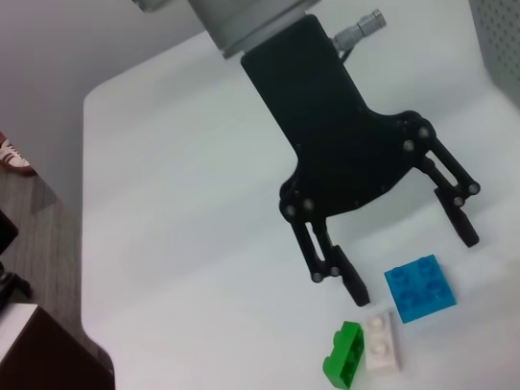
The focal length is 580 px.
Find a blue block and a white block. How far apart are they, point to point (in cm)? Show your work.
Blue block: at (418, 286), depth: about 32.6 cm
White block: at (380, 347), depth: about 30.7 cm
Difference across the image: about 3.6 cm
Depth difference = 32.6 - 30.7 = 1.9 cm
Distance = sqrt(difference across the image^2 + depth difference^2) = sqrt(3.6^2 + 1.9^2) = 4.1 cm
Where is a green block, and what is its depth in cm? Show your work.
Location: (340, 366)
Edges: (333, 350), (359, 359)
Size in pixels = sqrt((359 - 333)^2 + (359 - 350)^2) = 28 px
Real size: about 1.5 cm
Depth = focal length * real size / size in pixels = 580 * 1.5 / 28 = 31.1 cm
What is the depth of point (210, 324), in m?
0.376
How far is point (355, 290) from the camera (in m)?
0.326
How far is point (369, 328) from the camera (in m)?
0.318
